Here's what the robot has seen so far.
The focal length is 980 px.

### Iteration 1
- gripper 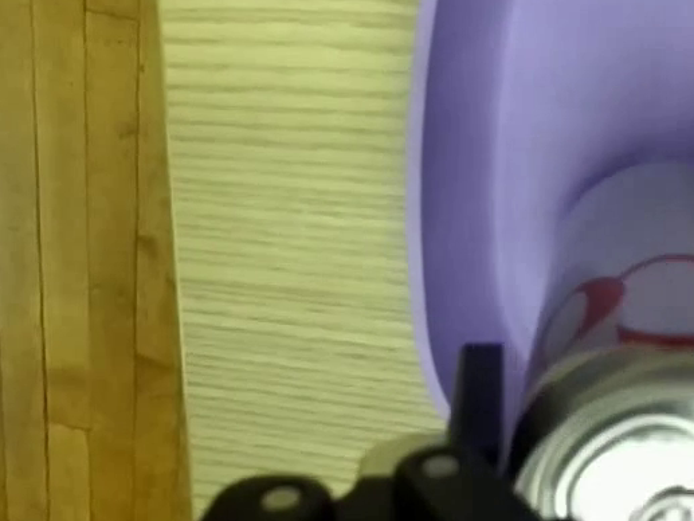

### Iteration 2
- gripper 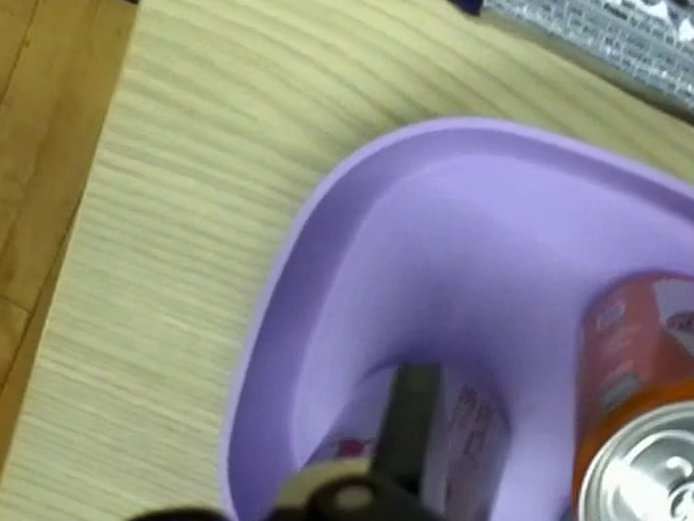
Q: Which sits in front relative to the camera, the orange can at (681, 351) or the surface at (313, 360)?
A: orange can at (681, 351)
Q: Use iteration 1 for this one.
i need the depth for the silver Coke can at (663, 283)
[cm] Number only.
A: 16.0
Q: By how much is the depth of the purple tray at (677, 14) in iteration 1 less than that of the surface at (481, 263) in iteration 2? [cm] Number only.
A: 10.3
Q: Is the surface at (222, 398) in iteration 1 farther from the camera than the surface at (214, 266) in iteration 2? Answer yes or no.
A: No.
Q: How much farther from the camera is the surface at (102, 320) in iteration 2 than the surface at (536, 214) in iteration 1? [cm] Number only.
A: 11.7
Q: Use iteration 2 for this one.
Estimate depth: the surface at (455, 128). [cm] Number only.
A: 27.9
